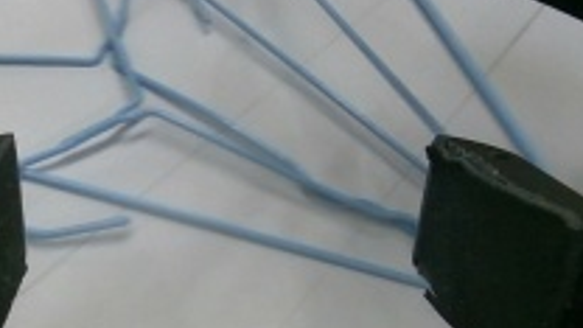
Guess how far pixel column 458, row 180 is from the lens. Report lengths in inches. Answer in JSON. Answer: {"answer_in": 4.2}
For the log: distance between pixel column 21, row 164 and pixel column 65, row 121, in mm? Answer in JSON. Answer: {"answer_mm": 41}
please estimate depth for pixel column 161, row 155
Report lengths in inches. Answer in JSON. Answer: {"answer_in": 12.3}
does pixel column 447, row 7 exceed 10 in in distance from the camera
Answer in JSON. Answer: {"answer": true}
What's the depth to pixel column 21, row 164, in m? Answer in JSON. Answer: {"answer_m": 0.277}
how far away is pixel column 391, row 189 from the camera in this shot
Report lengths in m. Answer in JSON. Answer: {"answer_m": 0.342}
